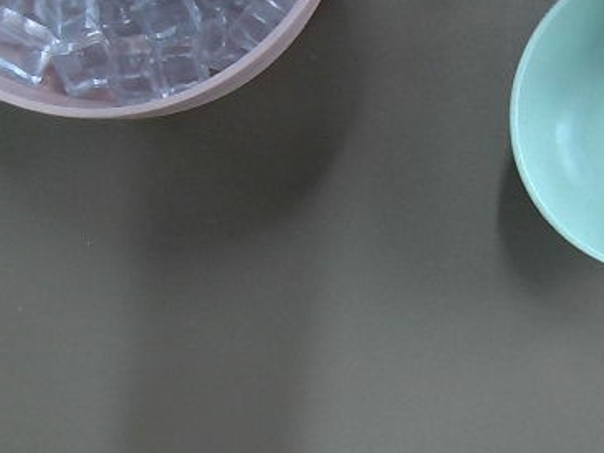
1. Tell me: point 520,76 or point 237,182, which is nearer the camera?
point 520,76
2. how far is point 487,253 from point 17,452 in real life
about 26 cm
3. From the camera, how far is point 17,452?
about 40 cm
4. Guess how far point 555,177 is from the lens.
about 35 cm
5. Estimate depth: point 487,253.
about 37 cm
